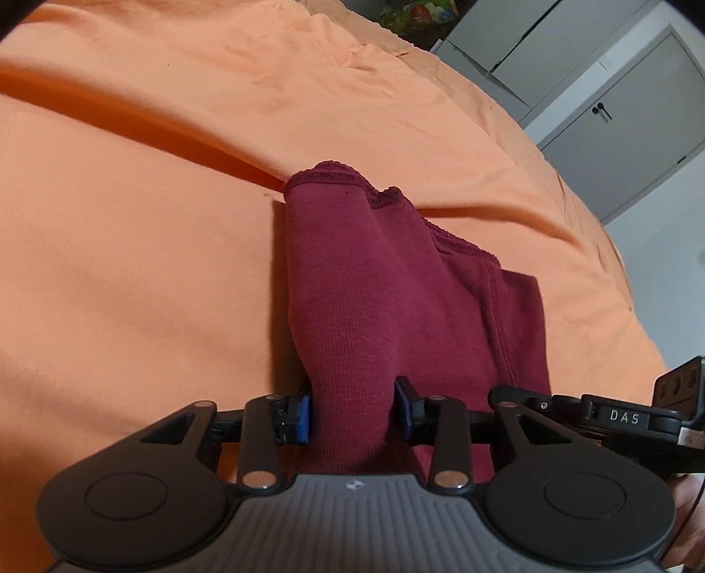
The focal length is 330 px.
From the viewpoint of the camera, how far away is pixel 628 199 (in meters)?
1.86

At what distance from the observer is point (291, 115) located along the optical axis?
255mm

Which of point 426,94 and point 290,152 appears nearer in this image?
point 290,152

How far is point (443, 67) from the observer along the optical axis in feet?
3.49

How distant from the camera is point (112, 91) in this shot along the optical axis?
0.14 m

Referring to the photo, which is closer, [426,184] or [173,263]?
[173,263]

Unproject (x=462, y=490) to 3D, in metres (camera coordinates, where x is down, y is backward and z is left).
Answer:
(0.037, -0.059, -0.022)

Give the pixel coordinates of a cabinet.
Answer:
(617, 110)

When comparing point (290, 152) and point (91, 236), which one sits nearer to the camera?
point (91, 236)

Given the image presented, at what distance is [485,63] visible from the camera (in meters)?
1.73

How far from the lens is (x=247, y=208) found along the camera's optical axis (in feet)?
0.62

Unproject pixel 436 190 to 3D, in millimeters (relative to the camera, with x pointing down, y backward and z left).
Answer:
(-117, -312, -81)

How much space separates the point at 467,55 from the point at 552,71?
621 millimetres

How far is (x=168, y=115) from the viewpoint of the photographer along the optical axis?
0.553 feet

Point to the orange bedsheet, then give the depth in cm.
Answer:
(154,221), 15.2 cm

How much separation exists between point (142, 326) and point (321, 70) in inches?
14.11

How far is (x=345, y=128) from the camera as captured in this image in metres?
0.29

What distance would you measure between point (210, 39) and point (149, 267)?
0.972 feet

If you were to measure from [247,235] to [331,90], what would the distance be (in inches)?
9.52
